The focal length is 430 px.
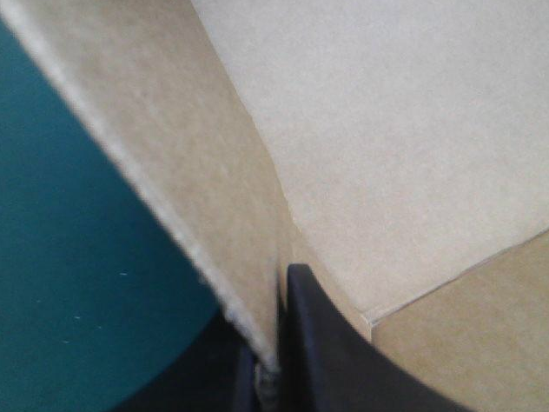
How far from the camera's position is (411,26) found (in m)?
0.173

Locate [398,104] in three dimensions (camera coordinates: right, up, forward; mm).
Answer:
(53, 44, 184)

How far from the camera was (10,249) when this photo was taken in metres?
0.184

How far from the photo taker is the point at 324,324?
3.40 inches

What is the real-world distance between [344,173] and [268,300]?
0.103m

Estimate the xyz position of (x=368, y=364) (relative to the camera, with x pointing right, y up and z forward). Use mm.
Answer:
(15, -26, 72)

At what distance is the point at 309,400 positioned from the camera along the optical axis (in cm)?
6.6

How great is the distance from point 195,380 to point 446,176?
163mm

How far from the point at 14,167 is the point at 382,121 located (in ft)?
0.506

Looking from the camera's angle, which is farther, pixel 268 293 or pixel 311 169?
pixel 311 169

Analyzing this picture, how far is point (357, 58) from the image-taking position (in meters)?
0.176

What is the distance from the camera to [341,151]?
0.188m

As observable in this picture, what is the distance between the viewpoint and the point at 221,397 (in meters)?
0.063

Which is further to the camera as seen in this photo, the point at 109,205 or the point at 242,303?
the point at 109,205

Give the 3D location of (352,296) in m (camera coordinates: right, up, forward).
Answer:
(0.038, -0.044, 0.213)

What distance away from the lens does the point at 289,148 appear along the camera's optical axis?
185 millimetres

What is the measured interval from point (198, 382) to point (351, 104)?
0.462ft

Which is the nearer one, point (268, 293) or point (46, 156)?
point (268, 293)

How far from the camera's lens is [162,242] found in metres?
0.189

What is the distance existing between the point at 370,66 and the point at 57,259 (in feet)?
0.512

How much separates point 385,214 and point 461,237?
41 mm
